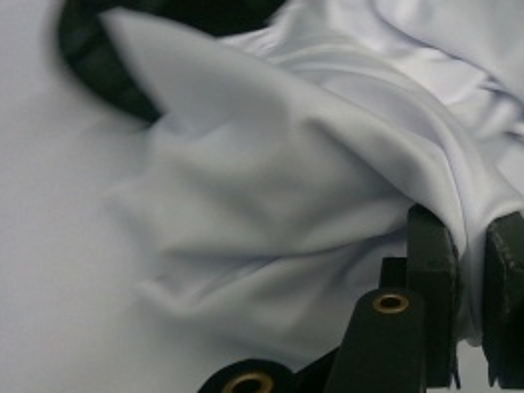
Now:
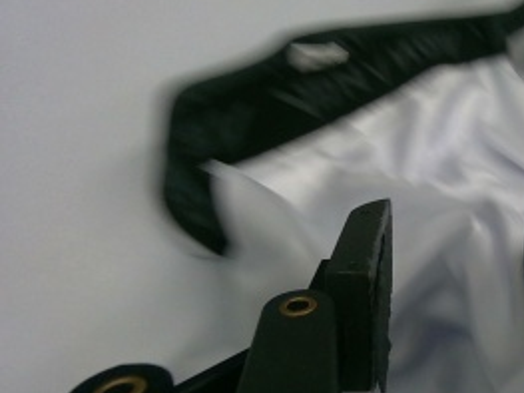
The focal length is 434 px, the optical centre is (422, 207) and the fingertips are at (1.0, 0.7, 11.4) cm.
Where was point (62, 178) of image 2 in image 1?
out of view
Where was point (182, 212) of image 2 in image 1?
[88, 69]
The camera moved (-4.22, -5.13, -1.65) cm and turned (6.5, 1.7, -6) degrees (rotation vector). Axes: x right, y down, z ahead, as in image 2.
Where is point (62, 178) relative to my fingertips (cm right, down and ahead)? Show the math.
In image 1: out of view, so can't triangulate
Depth ≈ 20.9 cm
Right of the camera ≈ -17.5 cm
Down from the camera ≈ -1.4 cm
Offset = (right, down, depth) - fingertips = (-17.5, -1.4, 20.9) - (1.0, 0.7, 11.4) = (-18.5, -2.1, 9.5) cm
Between the fingers? no
